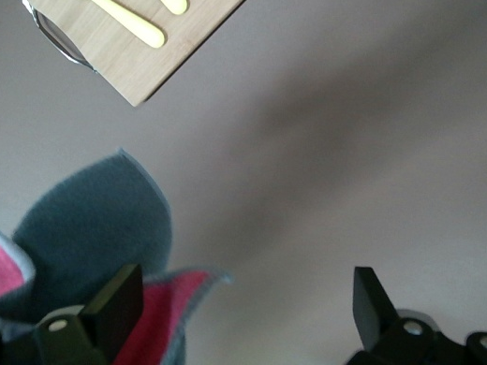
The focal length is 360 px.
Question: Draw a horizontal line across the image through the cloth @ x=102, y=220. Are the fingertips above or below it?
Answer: Below.

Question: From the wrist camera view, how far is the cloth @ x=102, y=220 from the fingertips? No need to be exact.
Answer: About 8cm.

